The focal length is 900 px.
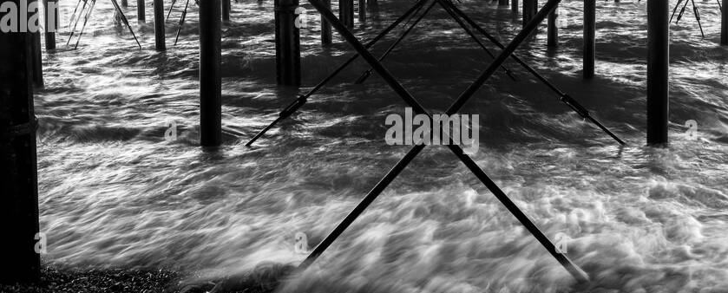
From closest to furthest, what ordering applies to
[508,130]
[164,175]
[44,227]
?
[44,227] → [164,175] → [508,130]

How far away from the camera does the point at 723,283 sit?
12.2ft

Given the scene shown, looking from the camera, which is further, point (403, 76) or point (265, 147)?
point (403, 76)

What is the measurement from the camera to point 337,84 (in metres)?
9.99

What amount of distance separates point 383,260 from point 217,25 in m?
3.14

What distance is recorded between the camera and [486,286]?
150 inches

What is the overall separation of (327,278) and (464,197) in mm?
1614

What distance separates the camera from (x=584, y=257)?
4.14 meters

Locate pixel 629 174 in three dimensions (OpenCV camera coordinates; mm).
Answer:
(1756, 185, 5854)

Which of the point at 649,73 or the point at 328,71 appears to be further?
the point at 328,71

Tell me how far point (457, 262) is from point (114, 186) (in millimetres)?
2592

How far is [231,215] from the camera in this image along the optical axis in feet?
16.6

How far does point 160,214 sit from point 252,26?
11219mm

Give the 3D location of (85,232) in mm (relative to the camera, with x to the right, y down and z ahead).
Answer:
(-1421, 444, 4724)

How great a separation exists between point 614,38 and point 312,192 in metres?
9.17

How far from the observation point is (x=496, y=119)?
7.95m

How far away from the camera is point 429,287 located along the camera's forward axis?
151 inches

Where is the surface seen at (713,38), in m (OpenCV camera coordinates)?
(5.25, -1.63, 13.25)

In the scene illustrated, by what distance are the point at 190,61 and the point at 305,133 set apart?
481 centimetres

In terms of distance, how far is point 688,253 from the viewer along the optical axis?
4.16m

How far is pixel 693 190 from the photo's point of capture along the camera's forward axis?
5.41 meters

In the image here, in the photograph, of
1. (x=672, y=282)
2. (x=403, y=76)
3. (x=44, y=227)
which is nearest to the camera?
(x=672, y=282)

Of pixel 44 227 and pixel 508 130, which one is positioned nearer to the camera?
pixel 44 227
